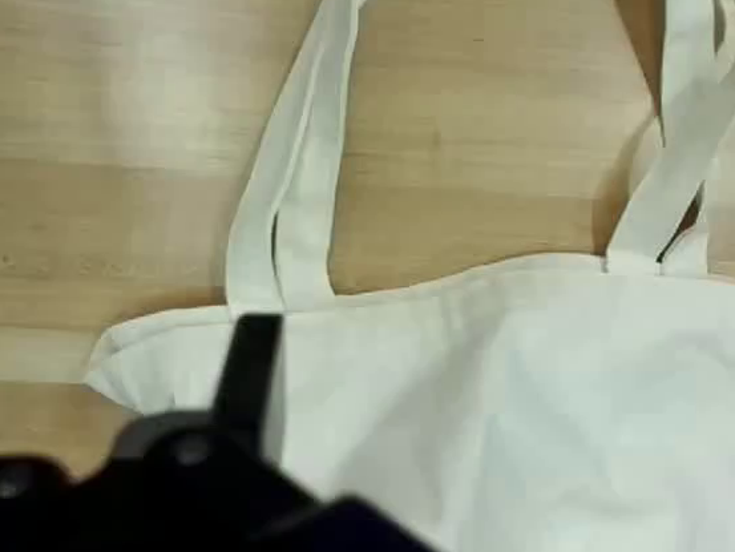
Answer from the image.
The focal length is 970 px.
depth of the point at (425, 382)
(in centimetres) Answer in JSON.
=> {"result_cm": 43.9}
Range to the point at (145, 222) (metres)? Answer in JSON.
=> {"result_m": 0.447}
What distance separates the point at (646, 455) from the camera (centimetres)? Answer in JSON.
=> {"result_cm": 47.1}
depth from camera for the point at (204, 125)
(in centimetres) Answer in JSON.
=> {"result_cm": 43.7}
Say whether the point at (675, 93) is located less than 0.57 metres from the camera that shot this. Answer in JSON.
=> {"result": true}
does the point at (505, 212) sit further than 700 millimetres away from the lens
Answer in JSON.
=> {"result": false}
